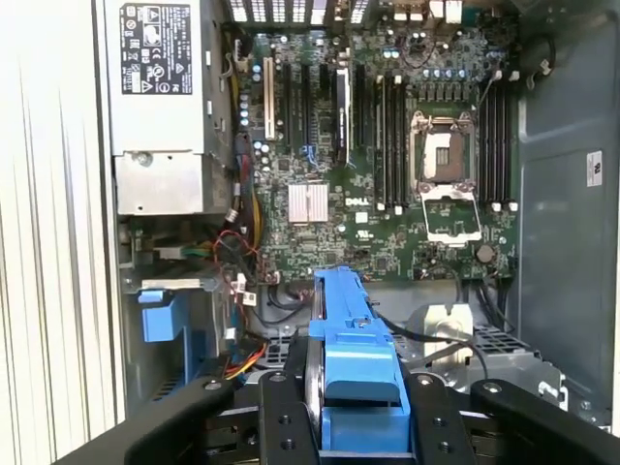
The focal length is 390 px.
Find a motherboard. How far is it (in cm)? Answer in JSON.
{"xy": [339, 110], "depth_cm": 36.6}
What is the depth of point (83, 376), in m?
0.46
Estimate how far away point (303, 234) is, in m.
0.44
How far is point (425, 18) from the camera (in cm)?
41.7
